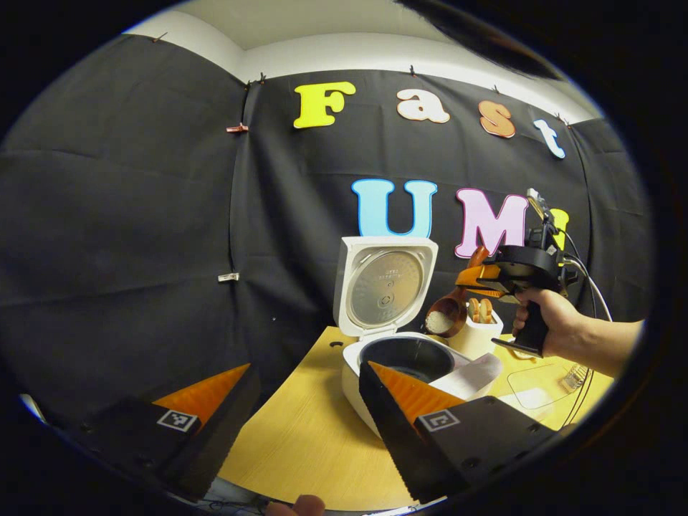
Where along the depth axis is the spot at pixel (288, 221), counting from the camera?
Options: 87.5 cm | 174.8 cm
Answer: 87.5 cm
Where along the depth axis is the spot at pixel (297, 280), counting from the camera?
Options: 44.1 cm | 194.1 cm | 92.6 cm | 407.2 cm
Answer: 92.6 cm
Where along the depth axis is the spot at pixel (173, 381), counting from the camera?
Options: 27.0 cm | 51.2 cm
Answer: 51.2 cm
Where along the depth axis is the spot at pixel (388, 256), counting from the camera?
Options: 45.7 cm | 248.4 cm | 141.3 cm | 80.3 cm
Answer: 45.7 cm
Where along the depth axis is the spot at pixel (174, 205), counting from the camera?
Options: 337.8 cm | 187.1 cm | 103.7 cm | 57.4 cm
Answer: 57.4 cm
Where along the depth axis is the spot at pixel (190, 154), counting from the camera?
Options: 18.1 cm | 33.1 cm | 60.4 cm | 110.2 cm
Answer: 60.4 cm
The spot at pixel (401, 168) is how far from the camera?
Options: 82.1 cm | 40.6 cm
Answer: 82.1 cm
